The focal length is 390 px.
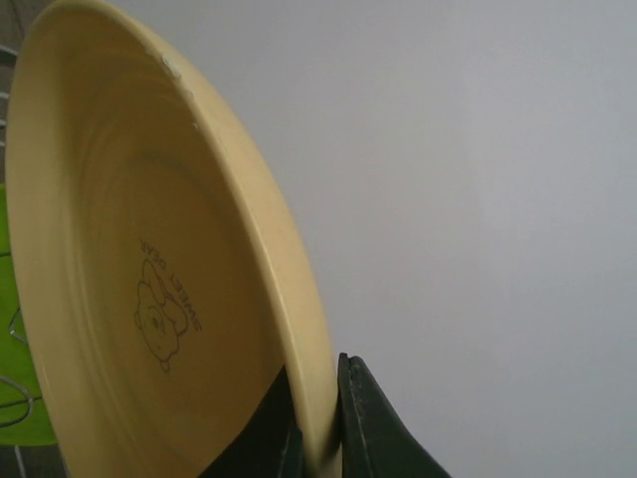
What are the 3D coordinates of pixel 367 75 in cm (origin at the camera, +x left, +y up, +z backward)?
(-5.4, 17.3, -40.8)

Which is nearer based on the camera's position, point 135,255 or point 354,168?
point 135,255

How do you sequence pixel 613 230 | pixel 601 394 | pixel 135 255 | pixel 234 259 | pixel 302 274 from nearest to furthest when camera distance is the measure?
pixel 302 274
pixel 234 259
pixel 135 255
pixel 613 230
pixel 601 394

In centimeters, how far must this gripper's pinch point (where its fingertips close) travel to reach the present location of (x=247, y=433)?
3.9

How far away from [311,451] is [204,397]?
0.096 metres

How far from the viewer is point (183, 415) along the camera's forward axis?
156 mm

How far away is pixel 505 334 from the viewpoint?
43.8cm

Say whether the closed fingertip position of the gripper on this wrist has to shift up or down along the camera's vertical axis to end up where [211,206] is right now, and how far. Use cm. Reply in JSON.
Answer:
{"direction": "up", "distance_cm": 4.5}

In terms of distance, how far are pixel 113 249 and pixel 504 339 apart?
16.57 inches

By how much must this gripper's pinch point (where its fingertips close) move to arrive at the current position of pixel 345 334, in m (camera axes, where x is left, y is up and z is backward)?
(-0.033, -0.078, -0.363)

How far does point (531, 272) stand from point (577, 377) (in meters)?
0.136

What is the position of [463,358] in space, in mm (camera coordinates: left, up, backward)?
(-170, -139, -448)

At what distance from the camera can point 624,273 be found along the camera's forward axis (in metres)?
0.412

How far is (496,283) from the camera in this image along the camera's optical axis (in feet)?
1.411

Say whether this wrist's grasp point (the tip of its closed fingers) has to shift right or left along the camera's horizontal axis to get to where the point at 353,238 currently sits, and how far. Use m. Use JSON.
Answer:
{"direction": "right", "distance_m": 0.040}

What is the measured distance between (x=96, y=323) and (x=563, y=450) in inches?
20.65

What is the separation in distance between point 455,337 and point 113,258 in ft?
1.268

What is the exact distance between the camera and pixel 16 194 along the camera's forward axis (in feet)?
0.537

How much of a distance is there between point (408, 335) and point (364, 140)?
0.743ft

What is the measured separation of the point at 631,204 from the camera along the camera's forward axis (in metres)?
0.400

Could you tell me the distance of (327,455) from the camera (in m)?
0.069

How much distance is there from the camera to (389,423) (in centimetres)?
6.1

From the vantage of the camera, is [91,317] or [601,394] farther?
[601,394]

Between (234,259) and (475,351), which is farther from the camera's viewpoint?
(475,351)

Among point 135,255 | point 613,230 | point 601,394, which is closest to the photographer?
point 135,255

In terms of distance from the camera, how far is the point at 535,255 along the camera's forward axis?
420mm

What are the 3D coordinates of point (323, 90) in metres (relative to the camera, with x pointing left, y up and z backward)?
(-0.008, 0.160, -0.416)
